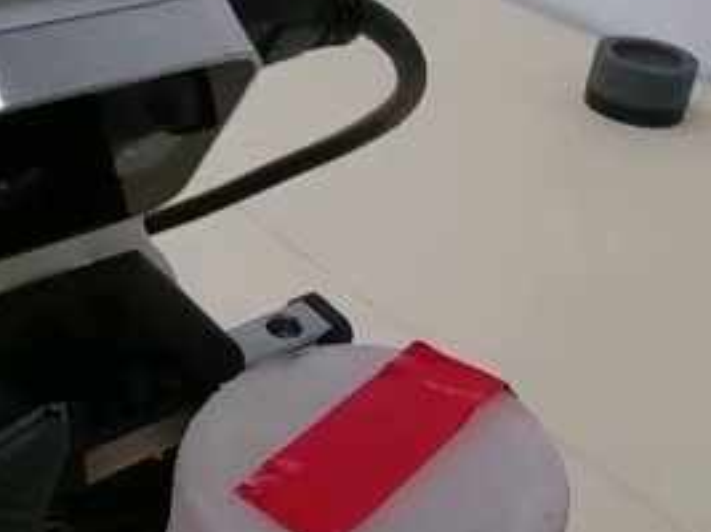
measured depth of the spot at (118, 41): 11.6 cm
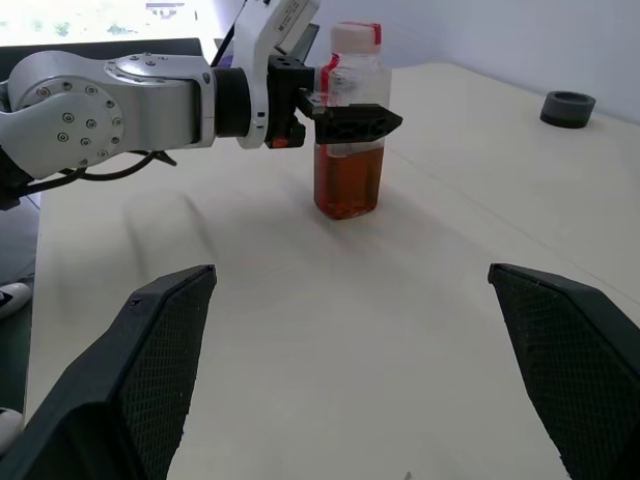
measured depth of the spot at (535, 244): 36.8 cm
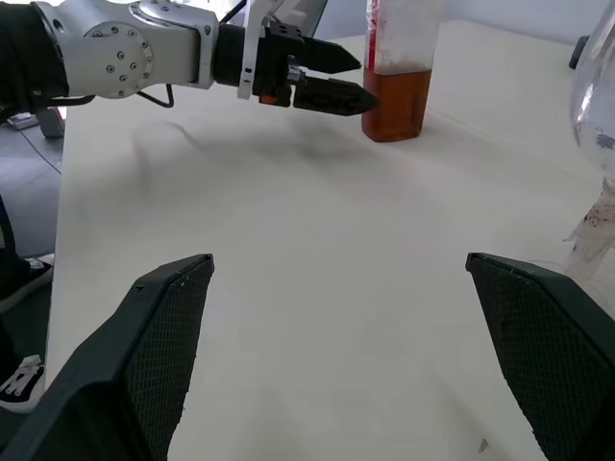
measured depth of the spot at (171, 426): 7.1 cm
